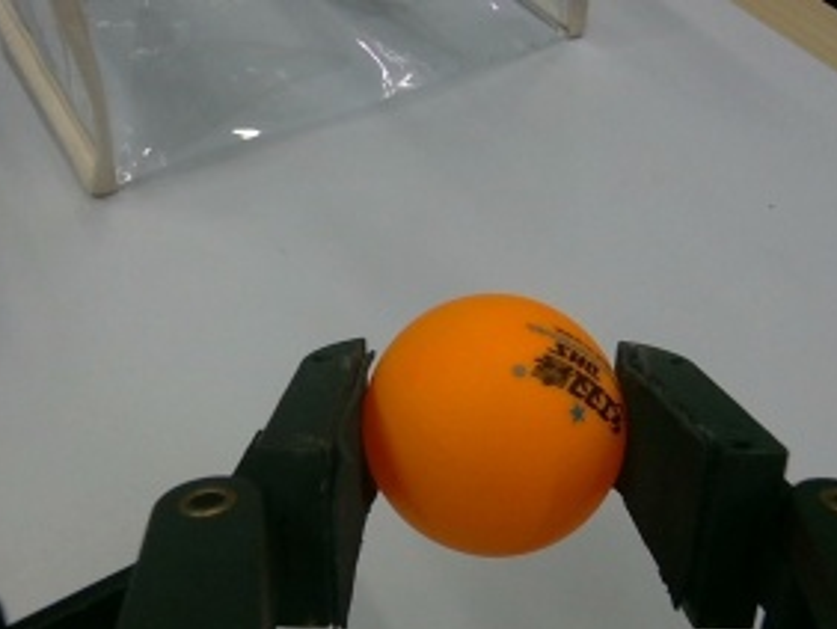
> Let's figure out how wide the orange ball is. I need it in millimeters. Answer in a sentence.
Edge to edge, the orange ball spans 36 mm.
